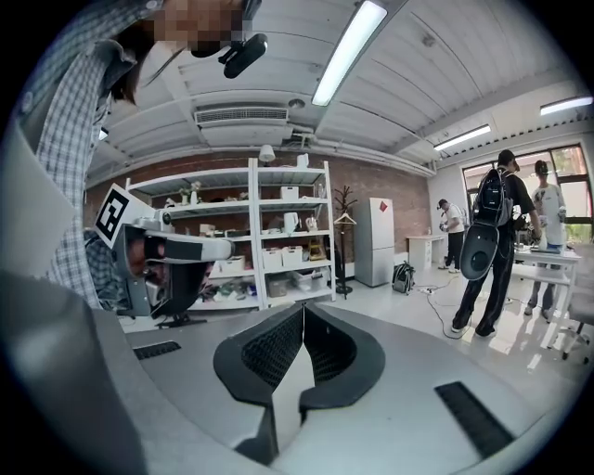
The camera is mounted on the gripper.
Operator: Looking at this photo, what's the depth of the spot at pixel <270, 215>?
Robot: Approximately 7.4 feet
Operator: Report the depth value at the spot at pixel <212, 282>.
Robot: Approximately 6.7 feet
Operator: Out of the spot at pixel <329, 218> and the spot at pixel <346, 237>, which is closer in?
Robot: The spot at pixel <329, 218>
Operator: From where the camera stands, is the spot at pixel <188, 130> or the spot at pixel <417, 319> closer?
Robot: The spot at pixel <417, 319>
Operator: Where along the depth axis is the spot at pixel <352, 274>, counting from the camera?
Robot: Approximately 8.9 feet
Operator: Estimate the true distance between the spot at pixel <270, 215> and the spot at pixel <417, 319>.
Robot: Approximately 8.0 feet
